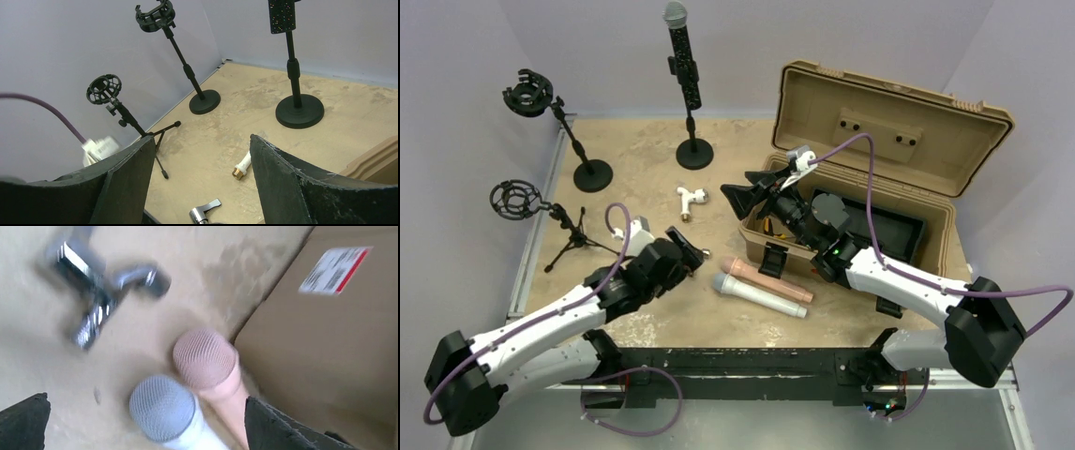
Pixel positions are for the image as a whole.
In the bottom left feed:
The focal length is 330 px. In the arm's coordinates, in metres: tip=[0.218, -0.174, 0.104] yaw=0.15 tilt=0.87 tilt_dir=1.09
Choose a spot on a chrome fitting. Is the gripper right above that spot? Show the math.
Chrome fitting: pixel (97, 291)
Going straight down, the gripper lands at: (73, 366)
Offset right in the picture: about 0.008 m
Offset up in the picture: about 0.050 m
Picture right, in the arm's axes = (cos(yaw), sin(yaw)) = (cos(0.15), sin(0.15)) = (0.989, 0.149)
Picture up, in the arm's axes = (-sin(yaw), cos(yaw)) = (-0.149, 0.989)
Move = offset right * picture right + offset up * picture up = 0.008 * (0.989, 0.149) + 0.050 * (-0.149, 0.989) = (0.000, 0.051) m
Goal = tip + move = (0.218, -0.174) + (0.000, 0.051) = (0.218, -0.123) m
Length of the move = sqrt(0.000^2 + 0.051^2) = 0.051 m
Lined up (within 0.02 m)? 0.051 >= 0.02, so no
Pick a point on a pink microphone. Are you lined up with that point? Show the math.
Pink microphone: pixel (206, 359)
Going straight down, the gripper lands at: (73, 366)
Offset right in the picture: about 0.086 m
Offset up in the picture: about 0.002 m
Picture right, in the arm's axes = (cos(yaw), sin(yaw)) = (cos(0.15), sin(0.15)) = (0.989, 0.149)
Picture up, in the arm's axes = (-sin(yaw), cos(yaw)) = (-0.149, 0.989)
Move = offset right * picture right + offset up * picture up = 0.086 * (0.989, 0.149) + 0.002 * (-0.149, 0.989) = (0.085, 0.015) m
Goal = tip + move = (0.218, -0.174) + (0.085, 0.015) = (0.303, -0.159) m
Length of the move = sqrt(0.085^2 + 0.015^2) = 0.086 m
Lined up (within 0.02 m)? 0.086 >= 0.02, so no
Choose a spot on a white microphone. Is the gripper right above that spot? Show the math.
White microphone: pixel (164, 408)
Going straight down, the gripper lands at: (73, 366)
Offset right in the picture: about 0.052 m
Offset up in the picture: about -0.031 m
Picture right, in the arm's axes = (cos(yaw), sin(yaw)) = (cos(0.15), sin(0.15)) = (0.989, 0.149)
Picture up, in the arm's axes = (-sin(yaw), cos(yaw)) = (-0.149, 0.989)
Move = offset right * picture right + offset up * picture up = 0.052 * (0.989, 0.149) + (-0.031) * (-0.149, 0.989) = (0.056, -0.023) m
Goal = tip + move = (0.218, -0.174) + (0.056, -0.023) = (0.274, -0.197) m
Length of the move = sqrt(0.056^2 + (-0.023)^2) = 0.061 m
Lined up (within 0.02 m)? 0.061 >= 0.02, so no
